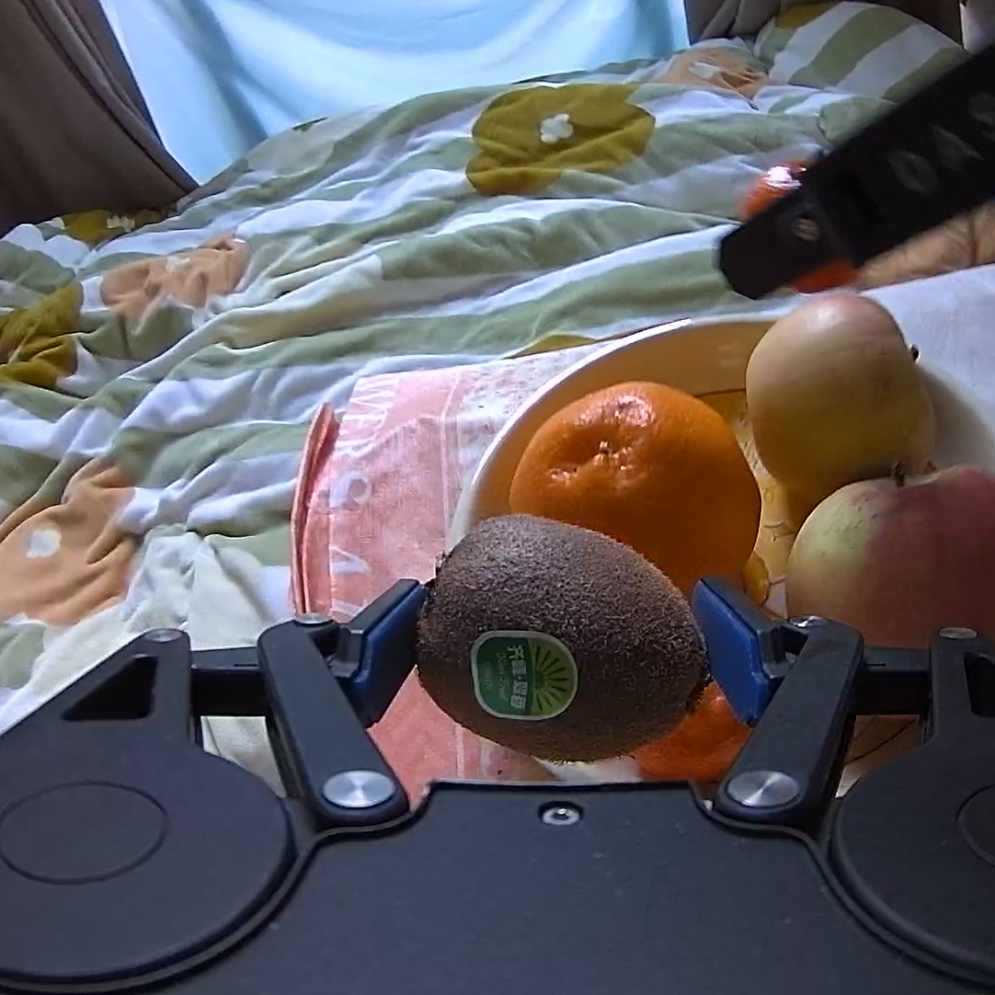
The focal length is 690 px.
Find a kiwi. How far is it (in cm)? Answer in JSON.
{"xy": [557, 644], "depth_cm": 12.1}
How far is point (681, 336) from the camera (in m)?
0.278
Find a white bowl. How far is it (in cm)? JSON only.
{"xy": [700, 358], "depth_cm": 27.9}
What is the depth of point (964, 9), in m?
1.070
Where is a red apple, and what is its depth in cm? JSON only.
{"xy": [899, 561], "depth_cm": 14.7}
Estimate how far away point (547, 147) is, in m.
0.859
